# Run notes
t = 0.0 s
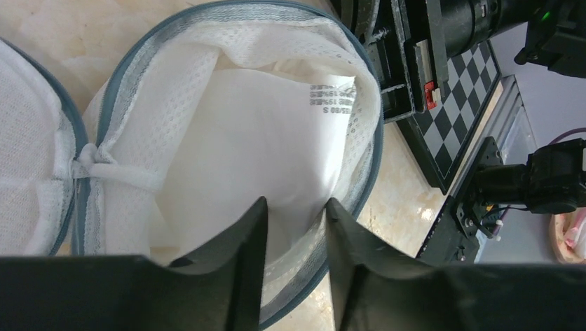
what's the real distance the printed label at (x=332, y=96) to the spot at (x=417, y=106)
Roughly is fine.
0.11 meters.
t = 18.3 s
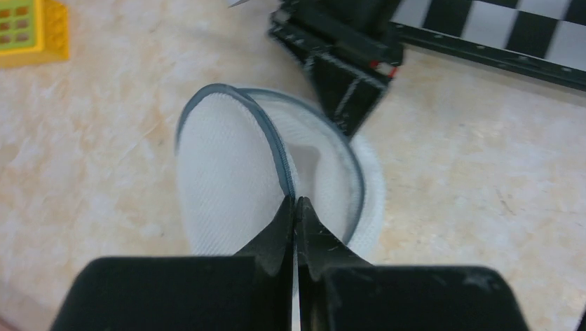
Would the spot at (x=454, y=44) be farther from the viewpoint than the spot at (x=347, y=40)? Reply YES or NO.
YES.
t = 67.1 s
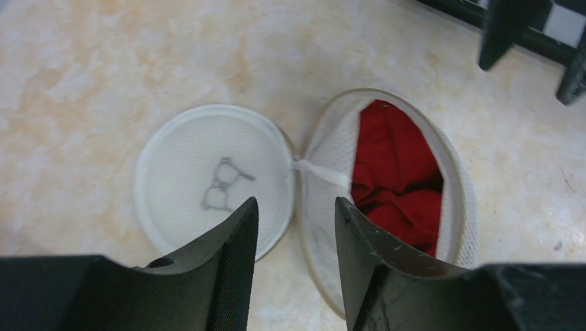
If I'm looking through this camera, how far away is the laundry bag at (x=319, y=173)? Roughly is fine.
0.25 meters.
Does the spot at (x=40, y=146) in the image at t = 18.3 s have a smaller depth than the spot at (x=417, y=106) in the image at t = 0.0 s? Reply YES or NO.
NO.
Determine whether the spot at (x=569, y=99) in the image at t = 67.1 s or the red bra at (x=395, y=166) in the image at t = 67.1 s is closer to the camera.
The spot at (x=569, y=99) in the image at t = 67.1 s.
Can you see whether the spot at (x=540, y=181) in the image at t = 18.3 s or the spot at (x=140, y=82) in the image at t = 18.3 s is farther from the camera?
The spot at (x=140, y=82) in the image at t = 18.3 s.
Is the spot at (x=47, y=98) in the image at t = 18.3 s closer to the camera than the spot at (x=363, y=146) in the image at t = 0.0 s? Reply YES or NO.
NO.
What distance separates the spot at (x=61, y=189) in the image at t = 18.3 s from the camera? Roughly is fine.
0.35 meters.
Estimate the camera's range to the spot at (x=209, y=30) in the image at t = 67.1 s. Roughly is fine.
0.32 meters.
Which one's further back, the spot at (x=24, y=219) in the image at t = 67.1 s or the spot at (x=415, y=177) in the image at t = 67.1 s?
The spot at (x=24, y=219) in the image at t = 67.1 s.
